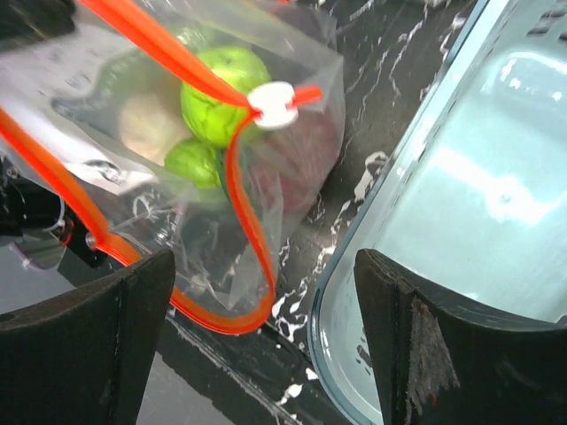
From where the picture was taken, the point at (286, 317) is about 37 centimeters away.
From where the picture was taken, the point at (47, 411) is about 7 centimeters away.
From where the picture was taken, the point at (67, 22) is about 11 centimeters away.
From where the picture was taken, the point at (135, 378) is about 11 centimeters away.
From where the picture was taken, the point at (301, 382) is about 38 centimeters away.
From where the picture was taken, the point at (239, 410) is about 40 centimeters away.
